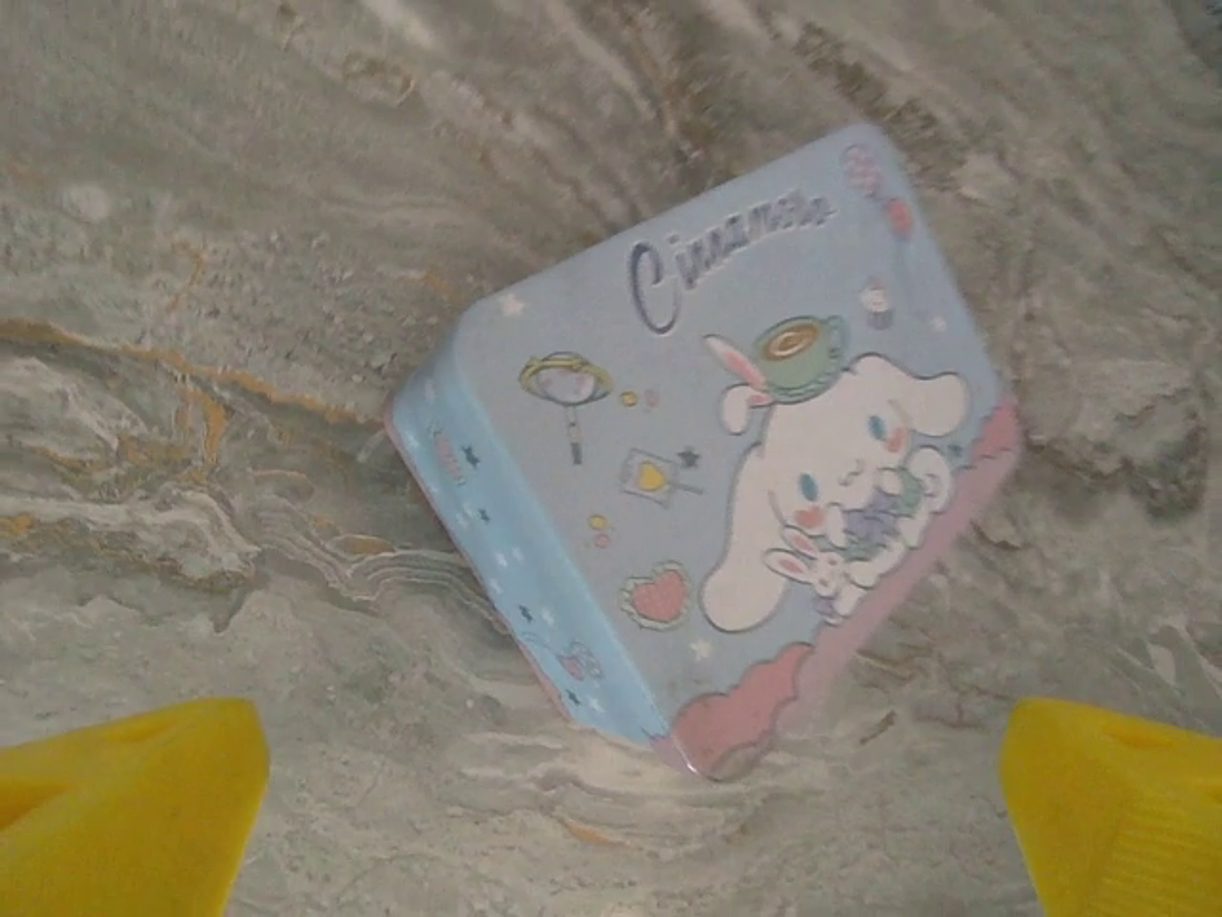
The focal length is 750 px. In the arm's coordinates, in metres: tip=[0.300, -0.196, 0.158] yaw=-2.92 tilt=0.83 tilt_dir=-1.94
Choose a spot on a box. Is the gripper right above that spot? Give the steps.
Box: pixel (697, 447)
Spot straight below the gripper: (374, 674)
Offset right in the image ≈ 0.059 m
Offset up in the image ≈ 0.057 m
Image right, in the arm's axes = (cos(yaw), sin(yaw)) = (cos(-2.92), sin(-2.92)) = (-0.976, -0.220)
Image up, in the arm's axes = (-sin(yaw), cos(yaw)) = (0.220, -0.976)
Move = offset right · image right + offset up · image up = 0.059 · (-0.976, -0.220) + 0.057 · (0.220, -0.976) = (-0.045, -0.069) m
Target = tip + move = (0.300, -0.196) + (-0.045, -0.069) = (0.255, -0.265) m
Length of the move = √((-0.045)² + (-0.069)²) = 0.082 m
Lined up (within 0.02 m)? 0.082 ≥ 0.02, so no
